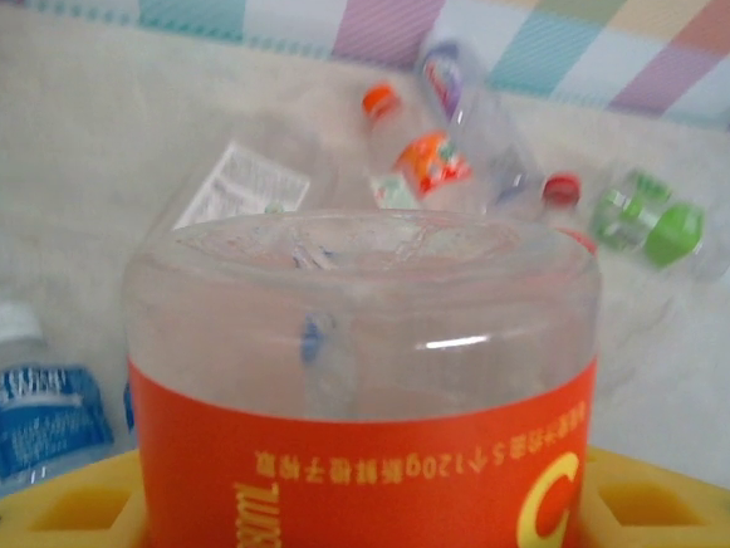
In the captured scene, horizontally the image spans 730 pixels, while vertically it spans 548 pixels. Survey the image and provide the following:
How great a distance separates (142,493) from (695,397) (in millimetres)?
487

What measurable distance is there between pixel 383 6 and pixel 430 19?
48mm

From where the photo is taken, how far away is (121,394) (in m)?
0.288

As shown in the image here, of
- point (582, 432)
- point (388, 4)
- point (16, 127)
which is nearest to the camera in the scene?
point (582, 432)

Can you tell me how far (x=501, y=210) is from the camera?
431mm

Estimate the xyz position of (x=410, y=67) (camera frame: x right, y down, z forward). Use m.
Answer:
(0.046, -0.210, 0.499)

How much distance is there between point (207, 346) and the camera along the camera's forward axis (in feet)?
0.171

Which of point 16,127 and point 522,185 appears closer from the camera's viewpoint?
point 16,127

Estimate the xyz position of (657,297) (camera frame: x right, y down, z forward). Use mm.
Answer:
(278, 22, 468)

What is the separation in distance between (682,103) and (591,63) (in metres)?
0.171

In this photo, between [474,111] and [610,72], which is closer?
[474,111]

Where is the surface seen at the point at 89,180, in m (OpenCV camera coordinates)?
(-0.192, -0.065, 0.340)

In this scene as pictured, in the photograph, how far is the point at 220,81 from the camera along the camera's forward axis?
415 mm

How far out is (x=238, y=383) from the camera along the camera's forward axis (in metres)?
0.051

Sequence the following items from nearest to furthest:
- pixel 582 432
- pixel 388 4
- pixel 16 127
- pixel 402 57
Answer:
pixel 582 432 < pixel 16 127 < pixel 388 4 < pixel 402 57

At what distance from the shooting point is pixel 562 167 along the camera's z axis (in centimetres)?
50.5

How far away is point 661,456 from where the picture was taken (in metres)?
0.391

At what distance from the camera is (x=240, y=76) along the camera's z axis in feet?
1.389

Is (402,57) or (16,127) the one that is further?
(402,57)

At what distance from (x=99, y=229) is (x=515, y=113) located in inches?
16.24

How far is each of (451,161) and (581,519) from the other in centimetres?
33.8

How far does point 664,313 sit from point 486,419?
49.0 cm

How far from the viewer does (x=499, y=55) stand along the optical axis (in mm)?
513
